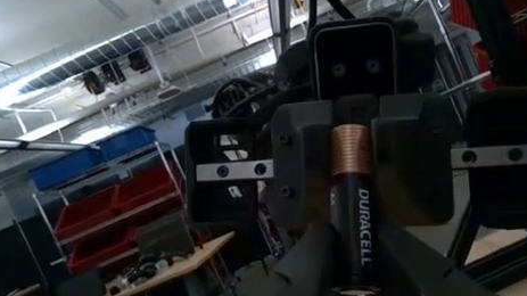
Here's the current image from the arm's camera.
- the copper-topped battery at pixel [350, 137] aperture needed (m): 0.012
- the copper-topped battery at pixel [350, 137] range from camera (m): 0.115
